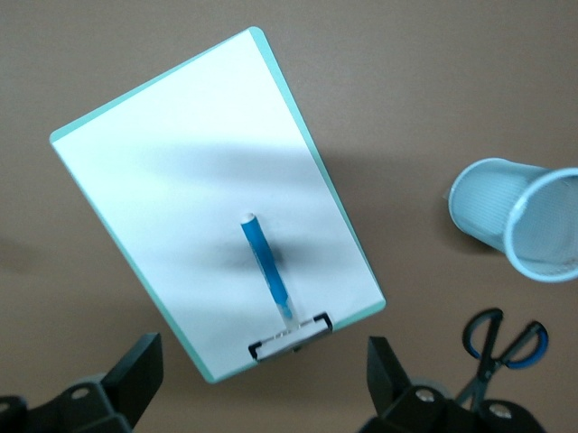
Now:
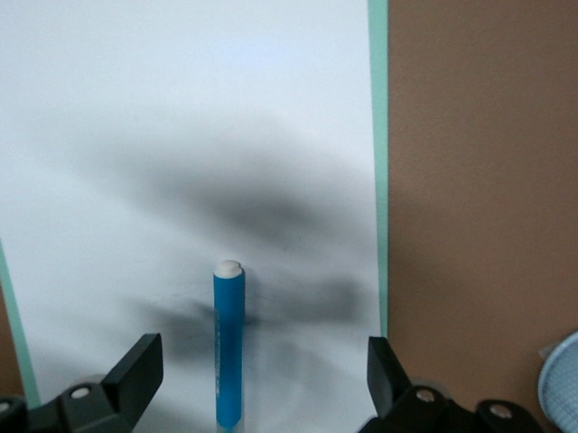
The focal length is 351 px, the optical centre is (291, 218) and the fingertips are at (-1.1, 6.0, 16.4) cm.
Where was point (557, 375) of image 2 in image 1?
[457, 206]
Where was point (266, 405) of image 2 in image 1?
[301, 288]
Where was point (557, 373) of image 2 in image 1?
[456, 205]
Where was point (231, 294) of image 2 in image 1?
[253, 231]
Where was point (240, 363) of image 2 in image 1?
[275, 267]
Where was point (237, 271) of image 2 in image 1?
[252, 217]
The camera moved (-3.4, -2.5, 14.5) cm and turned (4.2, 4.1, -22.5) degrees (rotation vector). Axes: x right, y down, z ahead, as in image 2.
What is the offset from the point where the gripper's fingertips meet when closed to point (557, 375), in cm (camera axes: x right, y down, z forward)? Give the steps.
In image 1: (457, 206)
Lens distortion: small
With the camera's turn undone = (457, 206) rotated by (-4.2, -4.1, 22.5) degrees = (416, 289)
Shift in x = 416 - 557 = -141 px
Pixels from centre = 416 - 291 = 125 px
Depth = (focal length × move right - pixels from centre × move ahead) / shift = (351 × (-3.4) - 125 × 14.5) / (-141) = (-1193.4 - 1812.5) / (-141) = -3005.9 / (-141) = 21.3 cm
Right of the camera ≈ 16.4 cm
Down from the camera ≈ 9.7 cm
From the fingertips = (right, down, depth) - fingertips = (16.4, 9.7, 21.3) - (-1.1, 6.0, 16.4) = (17.5, 3.7, 4.9) cm
Between the fingers? no
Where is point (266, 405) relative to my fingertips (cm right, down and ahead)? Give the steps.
In image 1: (301, 288)
Lens distortion: small
With the camera's turn undone = (301, 288) rotated by (-4.2, -4.1, 22.5) degrees = (243, 308)
Shift in y = 308 - 405 = -97 px
Pixels from centre = 308 - 218 = 90 px
Depth = (focal length × move down - pixels from centre × move ahead) / shift = (351 × (-2.5) - 90 × 14.5) / (-97) = (-877.5 - 1305) / (-97) = -2182.5 / (-97) = 22.5 cm
Right of the camera = (x - centre x) × depth / focal length = (266 - 291) × 22.5 / 351 = -1.6 cm
Down from the camera = (y - centre y) × depth / focal length = (405 - 218) × 22.5 / 351 = 12.0 cm
From the fingertips = (right, down, depth) - fingertips = (-1.6, 12.0, 22.5) - (-1.1, 6.0, 16.4) = (-0.5, 6.0, 6.1) cm
Between the fingers? no
